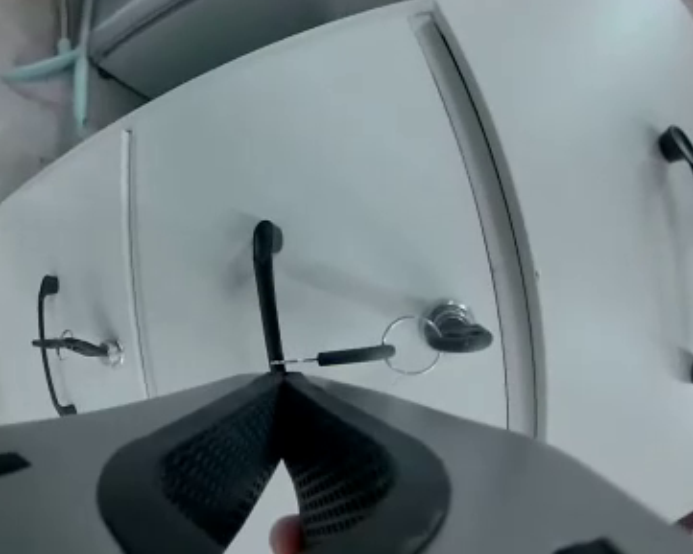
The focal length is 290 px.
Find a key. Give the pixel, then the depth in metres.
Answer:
(448, 328), 0.115 metres

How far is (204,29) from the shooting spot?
0.32 metres

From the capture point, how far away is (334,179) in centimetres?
12.1

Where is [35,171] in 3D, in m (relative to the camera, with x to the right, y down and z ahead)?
(-0.388, -0.120, 0.222)

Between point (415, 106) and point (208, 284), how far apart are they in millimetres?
128

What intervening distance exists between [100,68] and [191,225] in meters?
0.50

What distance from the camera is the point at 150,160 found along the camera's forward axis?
0.14m

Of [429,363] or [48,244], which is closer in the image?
[429,363]

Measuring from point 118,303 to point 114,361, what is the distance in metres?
0.04

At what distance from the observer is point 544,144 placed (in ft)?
0.34

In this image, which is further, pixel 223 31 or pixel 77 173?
pixel 223 31

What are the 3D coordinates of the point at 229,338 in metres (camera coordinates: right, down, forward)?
(-0.054, 0.031, 0.132)

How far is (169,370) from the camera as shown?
0.14 metres

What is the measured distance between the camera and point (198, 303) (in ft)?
0.44

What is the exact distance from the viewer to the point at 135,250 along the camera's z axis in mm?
140

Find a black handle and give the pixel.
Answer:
[267,286]

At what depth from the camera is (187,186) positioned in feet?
0.44

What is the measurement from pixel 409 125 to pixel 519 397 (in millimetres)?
123

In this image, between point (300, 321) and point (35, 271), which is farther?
point (35, 271)
